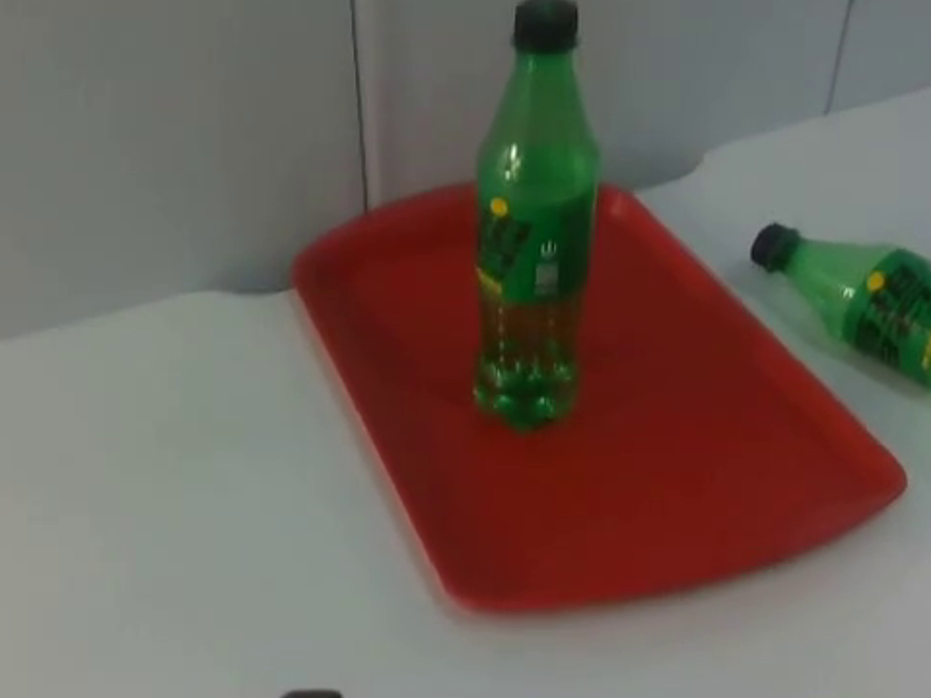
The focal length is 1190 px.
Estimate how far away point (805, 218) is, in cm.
85.1
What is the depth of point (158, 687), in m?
0.563
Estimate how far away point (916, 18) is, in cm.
94.2
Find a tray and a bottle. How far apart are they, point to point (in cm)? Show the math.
Tray: at (704, 461), depth ≈ 66.1 cm
Bottle: at (539, 150), depth ≈ 57.2 cm
Offset in the image plane ≈ 18.2 cm
Depth offset = 66.1 - 57.2 = 8.9 cm
Straight-line distance = √(offset in the image plane² + depth offset²) = √(18.2² + 8.9²) = 20.3 cm
